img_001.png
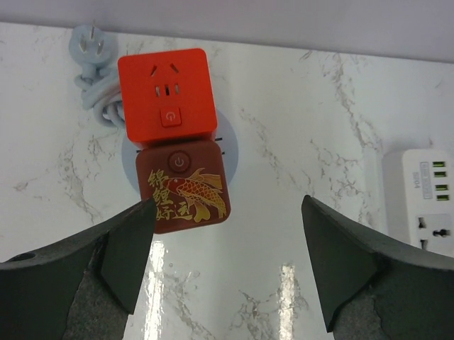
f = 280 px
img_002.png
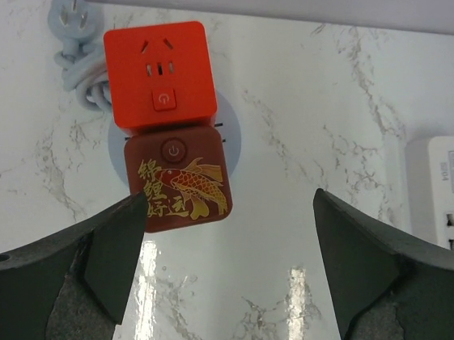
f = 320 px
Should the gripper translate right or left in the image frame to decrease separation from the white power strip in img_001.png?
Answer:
right
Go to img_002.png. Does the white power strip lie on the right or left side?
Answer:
right
